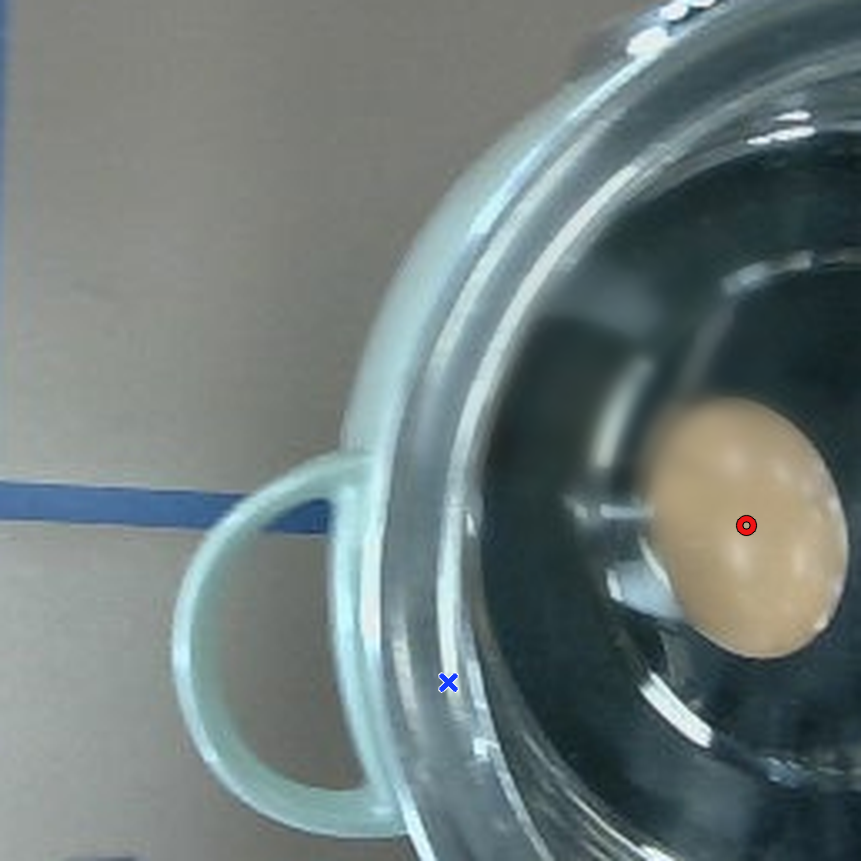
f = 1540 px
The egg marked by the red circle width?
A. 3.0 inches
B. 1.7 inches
B.
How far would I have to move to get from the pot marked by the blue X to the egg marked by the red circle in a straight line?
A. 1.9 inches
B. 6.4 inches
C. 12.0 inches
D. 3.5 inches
D.
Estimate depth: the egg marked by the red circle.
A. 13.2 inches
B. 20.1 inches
A.
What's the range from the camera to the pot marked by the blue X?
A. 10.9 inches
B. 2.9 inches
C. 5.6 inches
A.
